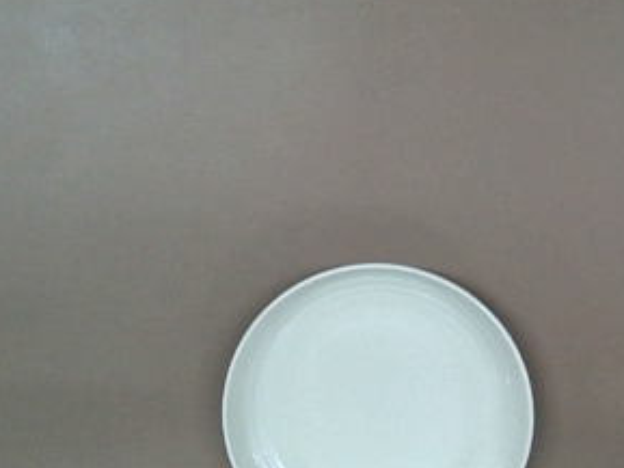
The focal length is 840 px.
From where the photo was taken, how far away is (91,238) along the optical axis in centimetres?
58.2

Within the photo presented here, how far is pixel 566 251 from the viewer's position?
0.520m

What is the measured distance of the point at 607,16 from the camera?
0.501 meters

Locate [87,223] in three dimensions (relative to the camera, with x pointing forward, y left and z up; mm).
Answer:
(582, 145, 7)

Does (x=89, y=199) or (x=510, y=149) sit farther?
(x=89, y=199)

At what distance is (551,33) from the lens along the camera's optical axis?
20.05 inches

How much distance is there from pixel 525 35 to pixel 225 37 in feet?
0.629

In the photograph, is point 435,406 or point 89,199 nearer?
point 435,406

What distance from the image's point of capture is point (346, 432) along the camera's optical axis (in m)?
0.555

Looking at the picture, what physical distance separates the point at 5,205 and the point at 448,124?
29.9 cm

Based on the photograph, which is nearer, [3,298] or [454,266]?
[454,266]

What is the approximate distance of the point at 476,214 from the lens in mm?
529

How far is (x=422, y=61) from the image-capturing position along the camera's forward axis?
1.730 ft

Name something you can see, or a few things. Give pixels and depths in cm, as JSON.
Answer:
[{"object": "beige plate", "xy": [245, 413], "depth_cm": 55.7}]

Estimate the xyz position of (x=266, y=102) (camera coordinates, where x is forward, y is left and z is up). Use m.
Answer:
(0.550, 0.027, 0.085)

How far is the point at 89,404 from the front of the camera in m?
0.594

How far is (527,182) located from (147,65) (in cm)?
25.7

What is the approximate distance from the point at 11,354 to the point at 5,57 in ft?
0.650
